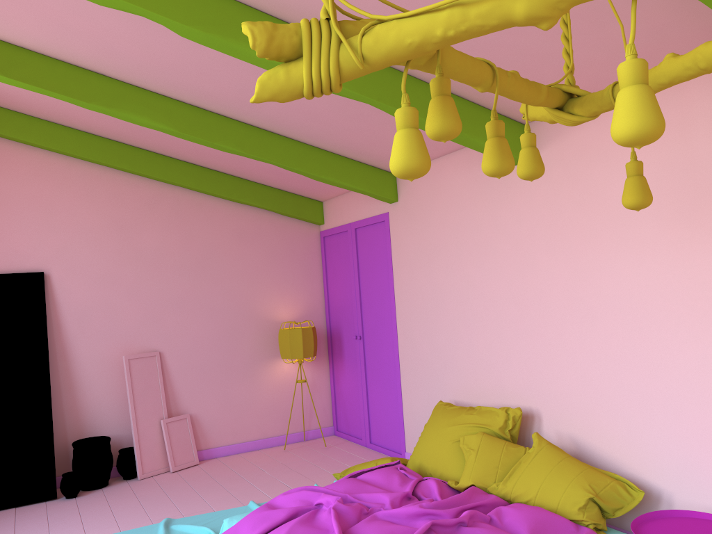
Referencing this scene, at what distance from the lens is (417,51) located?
1436mm

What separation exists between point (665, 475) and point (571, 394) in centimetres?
80

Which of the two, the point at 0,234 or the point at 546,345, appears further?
the point at 0,234

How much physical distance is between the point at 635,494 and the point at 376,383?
3390mm

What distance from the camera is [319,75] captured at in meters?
1.52

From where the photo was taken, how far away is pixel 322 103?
4.81 metres

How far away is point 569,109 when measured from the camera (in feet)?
7.83

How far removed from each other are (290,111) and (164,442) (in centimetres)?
382

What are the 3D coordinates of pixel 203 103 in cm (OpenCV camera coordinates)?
(-129, -144, 521)

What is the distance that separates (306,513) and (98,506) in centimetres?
273

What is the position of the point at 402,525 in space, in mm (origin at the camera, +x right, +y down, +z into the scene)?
(281, 1502, 3686)

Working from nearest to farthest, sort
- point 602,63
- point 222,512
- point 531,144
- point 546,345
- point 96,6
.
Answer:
point 531,144 → point 602,63 → point 96,6 → point 546,345 → point 222,512

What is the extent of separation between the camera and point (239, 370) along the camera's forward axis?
23.8 ft

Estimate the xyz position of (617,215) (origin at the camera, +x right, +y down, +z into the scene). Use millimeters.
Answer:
(1668, -372, 3938)

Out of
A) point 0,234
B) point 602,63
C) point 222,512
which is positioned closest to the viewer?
point 602,63

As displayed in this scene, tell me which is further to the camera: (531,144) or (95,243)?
(95,243)

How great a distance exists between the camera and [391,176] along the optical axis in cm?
618

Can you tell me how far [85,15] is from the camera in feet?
13.3

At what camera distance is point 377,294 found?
21.9 ft

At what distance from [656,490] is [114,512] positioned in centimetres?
433

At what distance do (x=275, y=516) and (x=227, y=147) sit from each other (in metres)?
3.11

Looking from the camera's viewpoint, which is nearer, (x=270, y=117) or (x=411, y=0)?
(x=411, y=0)

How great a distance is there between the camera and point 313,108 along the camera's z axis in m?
4.93
